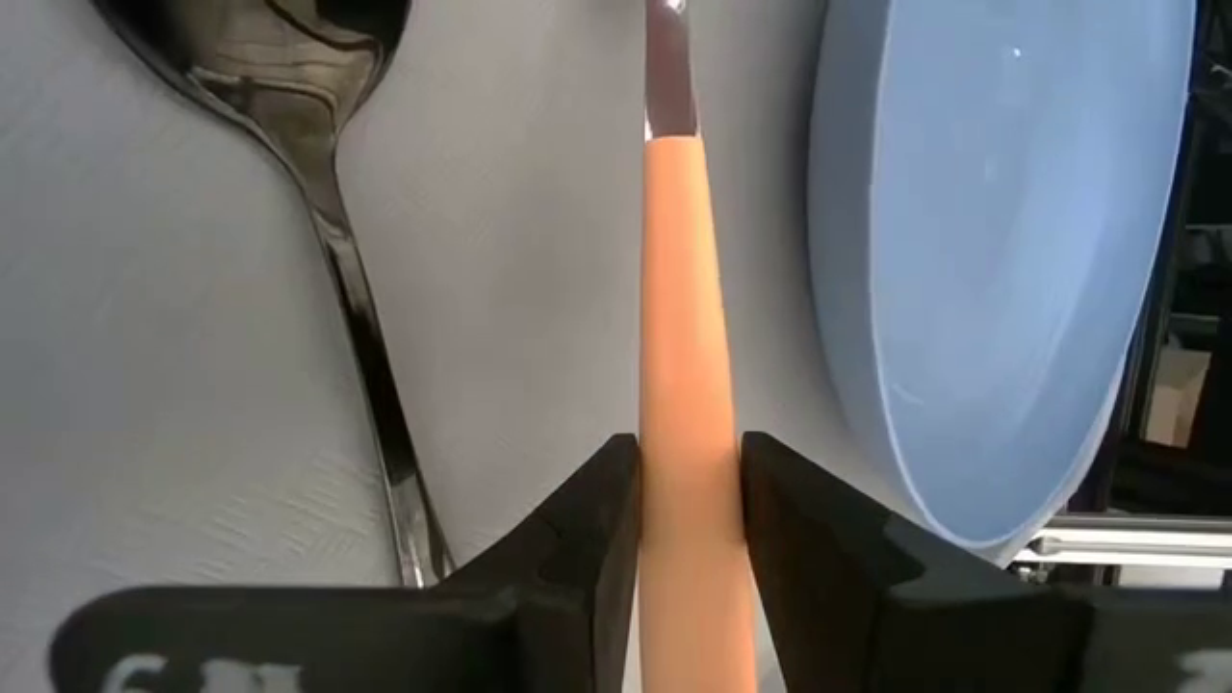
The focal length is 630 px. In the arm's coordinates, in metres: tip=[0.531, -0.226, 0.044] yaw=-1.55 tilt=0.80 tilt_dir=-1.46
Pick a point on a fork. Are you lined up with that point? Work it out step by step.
Fork: pixel (688, 330)
Where the gripper would land, going straight down: (575, 420)
Gap right in the image ≈ -0.005 m (measured parallel to the ground, though from here the point appears right of the landing spot)
Gap up in the image ≈ 0.025 m
Image right, in the arm's axes = (cos(yaw), sin(yaw)) = (cos(-1.55), sin(-1.55)) = (0.021, -1.000)
Image up, in the arm's axes = (-sin(yaw), cos(yaw)) = (1.000, 0.021)
Move = gap right * image right + gap up * image up = -0.005 * (0.021, -1.000) + 0.025 * (1.000, 0.021) = (0.025, 0.006) m
Target = tip + move = (0.531, -0.226) + (0.025, 0.006) = (0.556, -0.220) m
Distance to move = sqrt(0.025^2 + 0.006^2) = 0.026 m
Lined up (within 0.02 m)? 0.026 >= 0.02, so no
